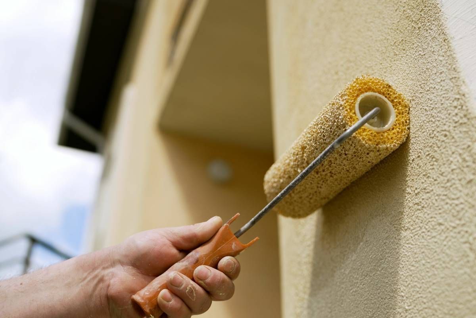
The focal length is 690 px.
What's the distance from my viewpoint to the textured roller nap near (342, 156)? Roughly 71.8 centimetres from the viewpoint.
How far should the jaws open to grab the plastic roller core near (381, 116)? It's about 4.6 centimetres across.
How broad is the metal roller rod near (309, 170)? I'd say 0.6 centimetres.
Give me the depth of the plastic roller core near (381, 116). Roughly 72.3 centimetres.
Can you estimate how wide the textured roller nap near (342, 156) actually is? roughly 7.6 centimetres
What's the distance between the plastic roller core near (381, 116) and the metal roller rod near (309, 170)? About 9.5 centimetres apart.
